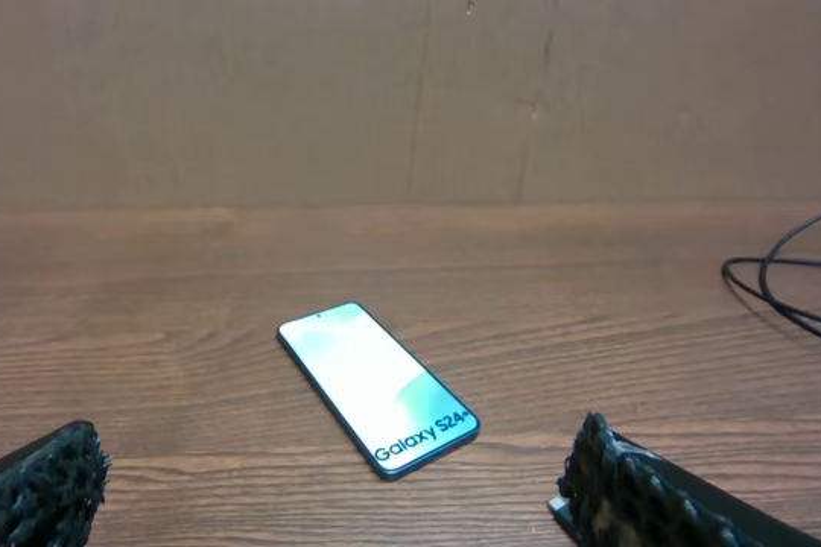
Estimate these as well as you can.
### Could you tell me how far to the left or right the phone at 406,420 is from the fingers? Answer in centimetres. Return JSON. Positive means left.
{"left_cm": -3.9}

### How much more must the gripper move forward for its fingers to be level with the phone at 406,420? Answer in centimetres. Return JSON.
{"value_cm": 16.7}

